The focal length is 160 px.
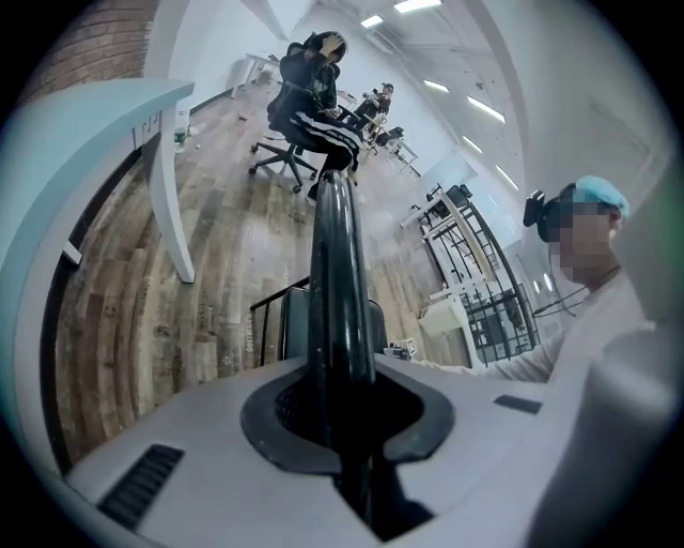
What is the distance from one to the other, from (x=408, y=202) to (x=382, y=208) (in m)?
1.489

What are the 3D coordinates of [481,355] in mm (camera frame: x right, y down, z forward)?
(2404, 1401, 2063)

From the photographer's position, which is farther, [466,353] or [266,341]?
[466,353]

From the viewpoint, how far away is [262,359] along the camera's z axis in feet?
2.163

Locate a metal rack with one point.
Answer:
(470,269)

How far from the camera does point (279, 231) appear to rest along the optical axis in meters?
1.024

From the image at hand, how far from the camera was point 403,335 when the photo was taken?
4.409 feet

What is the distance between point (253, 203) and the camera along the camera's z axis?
3.264 feet

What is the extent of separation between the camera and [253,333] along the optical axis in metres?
0.691

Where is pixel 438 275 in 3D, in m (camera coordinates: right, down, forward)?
(1.635, 0.030, 2.451)

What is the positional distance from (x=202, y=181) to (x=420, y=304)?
2.295 metres

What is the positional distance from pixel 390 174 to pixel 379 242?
9.605 ft

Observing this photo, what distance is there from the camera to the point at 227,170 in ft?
3.175

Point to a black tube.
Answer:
(340, 290)

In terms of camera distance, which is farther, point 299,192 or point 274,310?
point 299,192

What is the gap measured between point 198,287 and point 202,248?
215mm

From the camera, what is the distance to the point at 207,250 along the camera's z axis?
707mm

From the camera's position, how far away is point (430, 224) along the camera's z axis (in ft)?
10.446

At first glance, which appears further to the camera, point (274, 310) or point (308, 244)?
point (308, 244)
